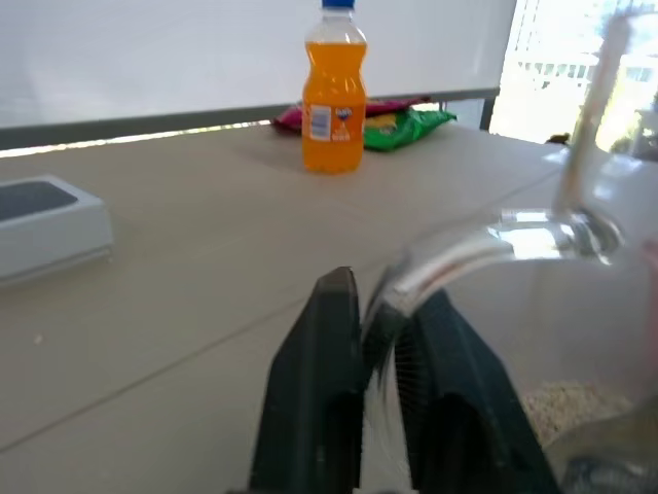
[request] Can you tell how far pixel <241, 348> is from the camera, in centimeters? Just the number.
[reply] 18.1
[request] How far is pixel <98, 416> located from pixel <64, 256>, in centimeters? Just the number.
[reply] 12.2
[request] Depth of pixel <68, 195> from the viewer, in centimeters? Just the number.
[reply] 24.8
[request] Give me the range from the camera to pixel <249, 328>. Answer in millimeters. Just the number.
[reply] 194
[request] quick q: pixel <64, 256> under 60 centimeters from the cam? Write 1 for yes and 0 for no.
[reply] 1
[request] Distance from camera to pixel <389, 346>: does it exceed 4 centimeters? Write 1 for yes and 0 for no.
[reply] 1
